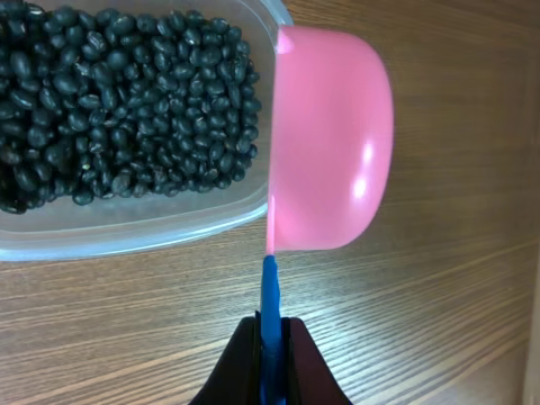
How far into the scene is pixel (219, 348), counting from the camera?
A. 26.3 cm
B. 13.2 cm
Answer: A.
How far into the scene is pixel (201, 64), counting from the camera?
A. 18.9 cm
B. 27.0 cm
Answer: A.
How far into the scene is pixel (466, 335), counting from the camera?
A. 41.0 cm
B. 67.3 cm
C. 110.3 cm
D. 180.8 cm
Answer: A.
